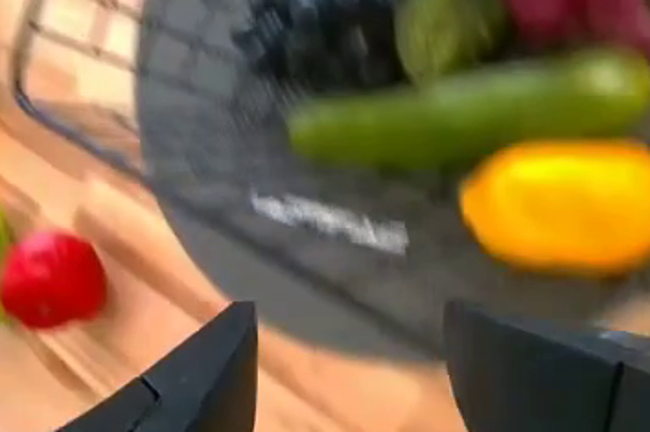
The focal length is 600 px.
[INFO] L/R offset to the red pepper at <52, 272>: Left by 16.6 cm
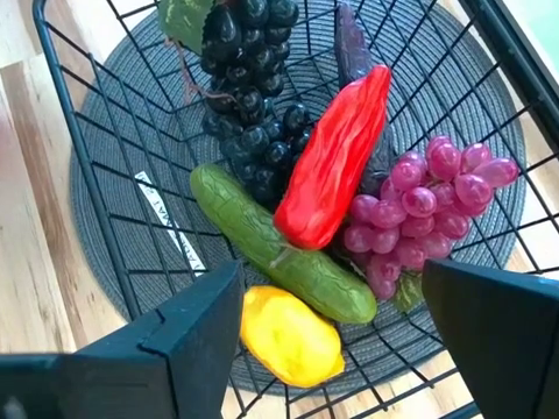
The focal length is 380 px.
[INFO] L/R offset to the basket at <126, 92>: Left by 15.6 cm
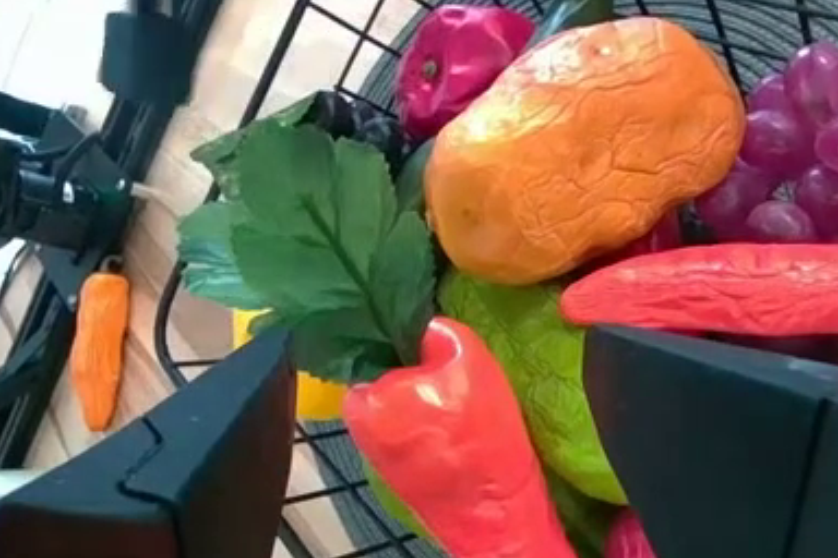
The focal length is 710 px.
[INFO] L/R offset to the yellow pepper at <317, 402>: Left by 2.9 cm
